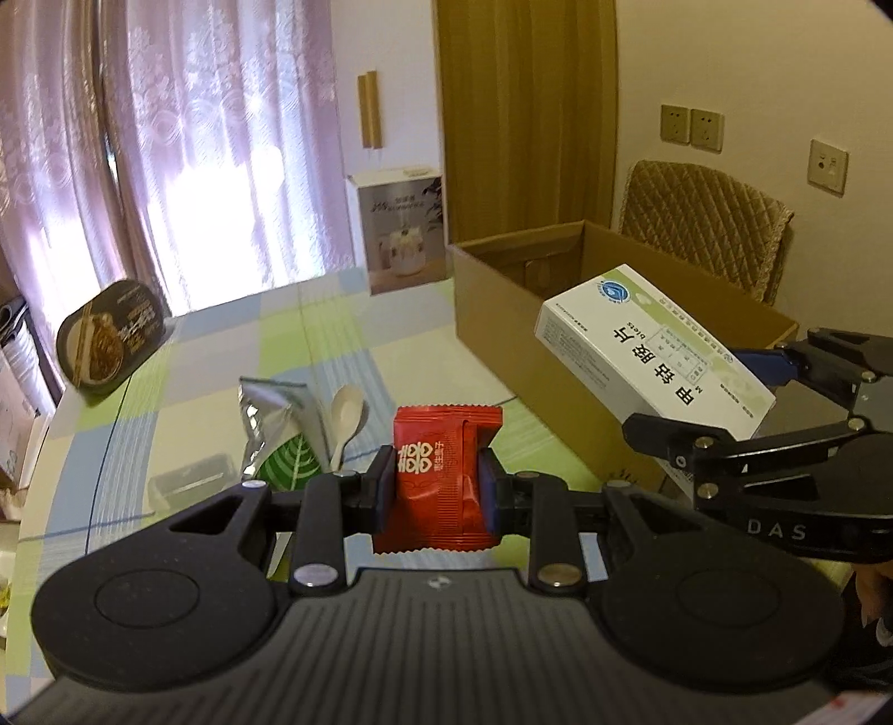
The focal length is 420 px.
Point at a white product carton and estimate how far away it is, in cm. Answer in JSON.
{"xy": [401, 228], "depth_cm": 61.5}
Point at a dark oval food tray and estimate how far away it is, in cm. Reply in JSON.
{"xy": [108, 339], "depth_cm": 46.0}
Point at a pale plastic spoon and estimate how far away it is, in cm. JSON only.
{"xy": [346, 417], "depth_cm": 41.1}
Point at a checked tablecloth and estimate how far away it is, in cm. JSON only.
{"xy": [223, 345], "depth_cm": 55.6}
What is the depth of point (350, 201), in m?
0.621
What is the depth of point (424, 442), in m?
0.151
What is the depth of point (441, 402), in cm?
44.1
